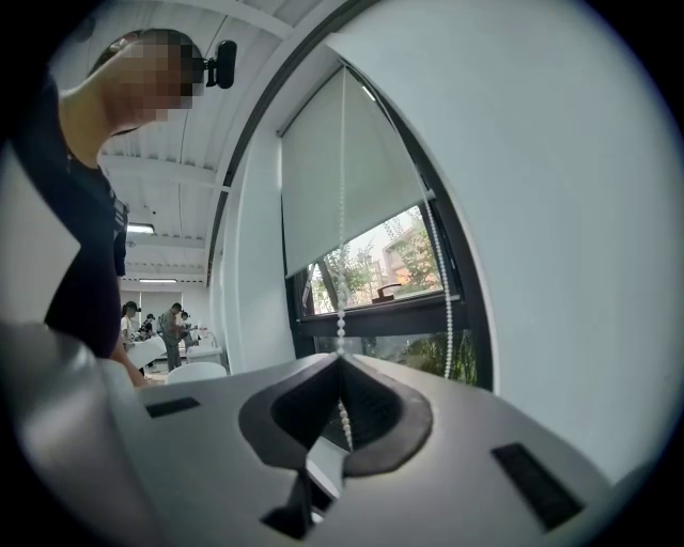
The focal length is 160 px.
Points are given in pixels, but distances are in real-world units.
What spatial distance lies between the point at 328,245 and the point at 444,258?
39.2 cm

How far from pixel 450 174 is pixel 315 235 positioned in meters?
0.508

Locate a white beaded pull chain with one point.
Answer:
(342, 215)

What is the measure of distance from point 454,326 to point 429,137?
498 millimetres

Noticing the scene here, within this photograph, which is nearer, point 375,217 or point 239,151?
point 375,217

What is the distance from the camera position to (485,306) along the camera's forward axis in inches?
9.85

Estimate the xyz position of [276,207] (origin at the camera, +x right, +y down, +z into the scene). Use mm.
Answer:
(-404, -403, 872)

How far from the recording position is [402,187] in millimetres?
391

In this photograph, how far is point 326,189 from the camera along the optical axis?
1.991 feet

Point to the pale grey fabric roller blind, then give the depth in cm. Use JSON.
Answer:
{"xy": [374, 183], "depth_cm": 45.2}

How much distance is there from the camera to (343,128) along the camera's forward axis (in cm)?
53.7

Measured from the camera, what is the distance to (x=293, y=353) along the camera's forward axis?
73.4cm

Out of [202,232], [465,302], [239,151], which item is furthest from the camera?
[202,232]

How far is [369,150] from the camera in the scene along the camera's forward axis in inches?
18.23

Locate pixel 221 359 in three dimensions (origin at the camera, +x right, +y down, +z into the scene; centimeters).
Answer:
(-177.6, 121.5, 184.6)

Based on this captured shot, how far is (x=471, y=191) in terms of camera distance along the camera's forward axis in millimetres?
276

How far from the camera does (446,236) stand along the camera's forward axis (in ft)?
1.098

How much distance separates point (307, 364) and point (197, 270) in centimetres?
539.0

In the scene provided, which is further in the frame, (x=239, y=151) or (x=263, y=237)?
(x=239, y=151)
